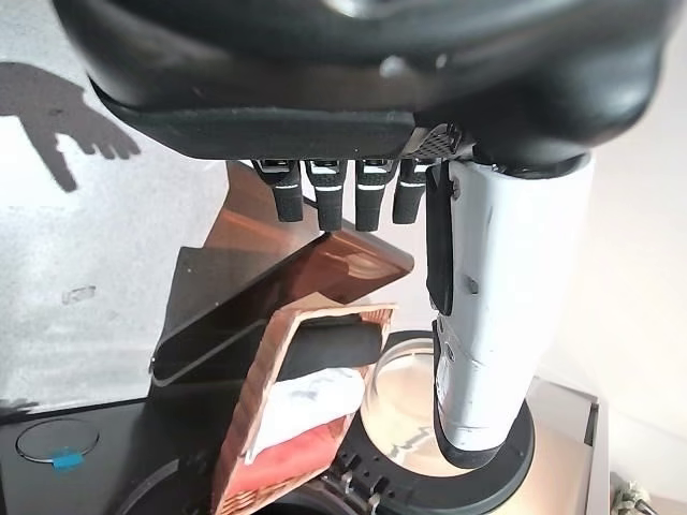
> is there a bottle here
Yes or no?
no
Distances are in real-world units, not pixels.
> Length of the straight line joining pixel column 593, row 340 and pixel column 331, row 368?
152.8 centimeters
